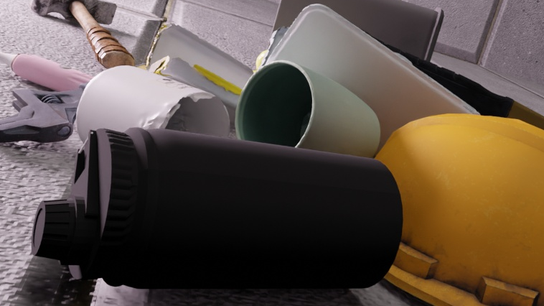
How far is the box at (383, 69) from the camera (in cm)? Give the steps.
Opposite edges: (317, 3), (471, 113)
Actual span across the line of sight ≈ 18.9 cm
Apparent span = sqrt((471 - 317)^2 + (113 - 3)^2) = 189 px
Focal length ≈ 660 px
Distance = focal length * actual span / apparent span = 660 * 18.9 / 189 = 66.0 cm
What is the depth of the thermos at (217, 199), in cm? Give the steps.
Opposite edges: (37, 209), (402, 209)
Actual span across the line of sight ≈ 21.3 cm
Apparent span = 402 - 37 = 365 px
Distance = focal length * actual span / apparent span = 660 * 21.3 / 365 = 38.5 cm
